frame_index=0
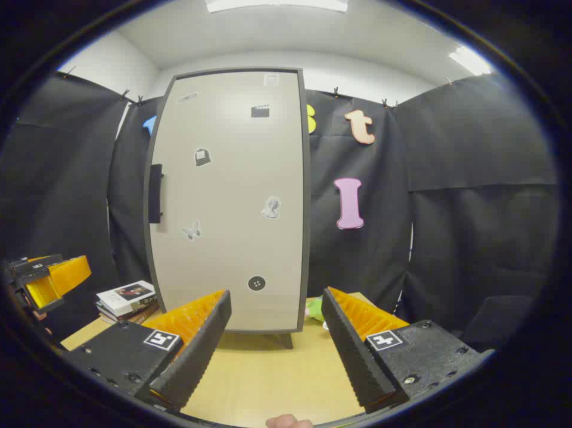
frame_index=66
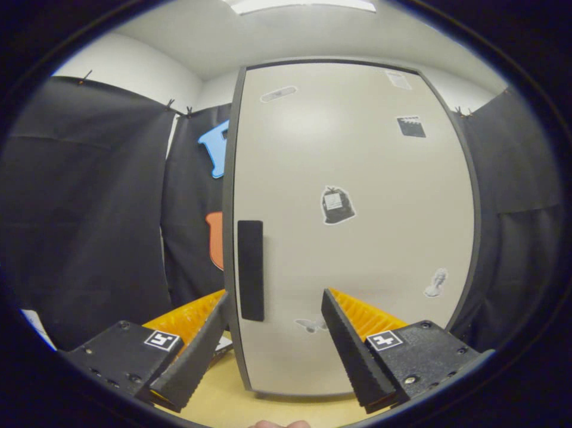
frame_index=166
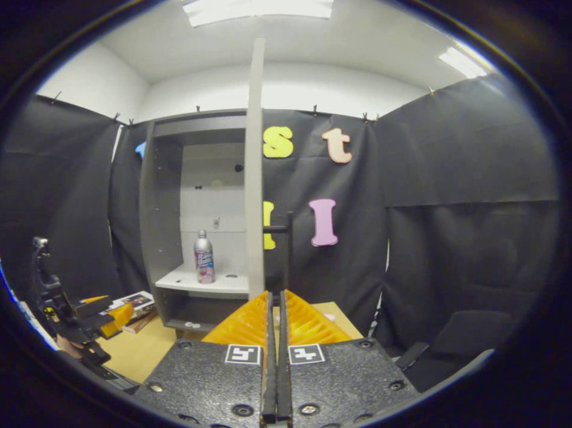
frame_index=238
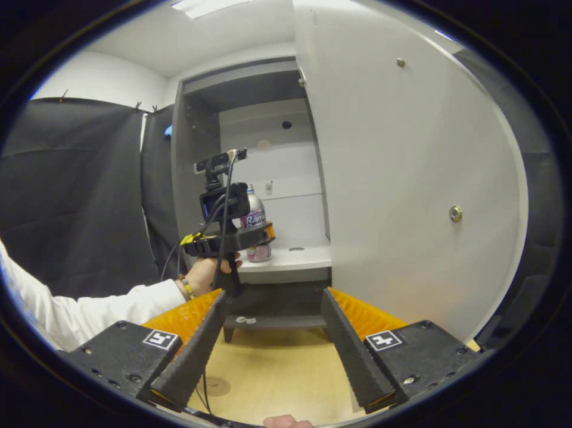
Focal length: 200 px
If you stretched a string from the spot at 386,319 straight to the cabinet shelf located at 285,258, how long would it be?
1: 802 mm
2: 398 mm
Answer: 2
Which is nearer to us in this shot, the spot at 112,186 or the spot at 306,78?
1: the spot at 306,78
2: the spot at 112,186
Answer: 1
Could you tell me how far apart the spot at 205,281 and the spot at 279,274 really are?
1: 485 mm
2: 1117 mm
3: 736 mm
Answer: 1
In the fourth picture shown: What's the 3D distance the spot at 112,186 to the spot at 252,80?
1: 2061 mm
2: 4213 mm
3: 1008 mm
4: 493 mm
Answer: 3
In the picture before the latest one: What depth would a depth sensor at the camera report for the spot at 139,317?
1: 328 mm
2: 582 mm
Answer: 2
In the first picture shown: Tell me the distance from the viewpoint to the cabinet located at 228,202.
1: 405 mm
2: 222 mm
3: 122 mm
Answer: 1
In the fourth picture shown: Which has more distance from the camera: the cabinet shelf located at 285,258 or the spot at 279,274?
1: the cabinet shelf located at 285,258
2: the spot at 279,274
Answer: 2
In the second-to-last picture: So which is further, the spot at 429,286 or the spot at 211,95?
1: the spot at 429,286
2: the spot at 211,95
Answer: 2
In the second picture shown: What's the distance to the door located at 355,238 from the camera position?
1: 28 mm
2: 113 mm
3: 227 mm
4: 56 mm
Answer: 3
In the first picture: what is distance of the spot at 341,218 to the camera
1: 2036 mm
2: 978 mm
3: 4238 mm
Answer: 2
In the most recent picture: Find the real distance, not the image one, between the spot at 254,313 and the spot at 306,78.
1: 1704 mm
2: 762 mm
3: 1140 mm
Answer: 2
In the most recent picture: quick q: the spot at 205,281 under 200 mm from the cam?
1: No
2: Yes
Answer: 1
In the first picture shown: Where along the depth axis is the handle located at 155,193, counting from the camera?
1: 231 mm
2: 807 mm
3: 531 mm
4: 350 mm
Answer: 4
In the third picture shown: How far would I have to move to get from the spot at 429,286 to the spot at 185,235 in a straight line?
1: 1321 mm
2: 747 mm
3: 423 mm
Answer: 1
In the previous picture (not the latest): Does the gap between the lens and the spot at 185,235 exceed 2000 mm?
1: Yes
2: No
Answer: 2
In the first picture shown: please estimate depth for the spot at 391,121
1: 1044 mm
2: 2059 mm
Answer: 1
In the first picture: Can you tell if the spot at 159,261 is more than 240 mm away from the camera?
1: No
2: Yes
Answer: 2
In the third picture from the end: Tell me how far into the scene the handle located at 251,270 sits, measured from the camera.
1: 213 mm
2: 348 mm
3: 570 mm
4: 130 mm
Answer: 1
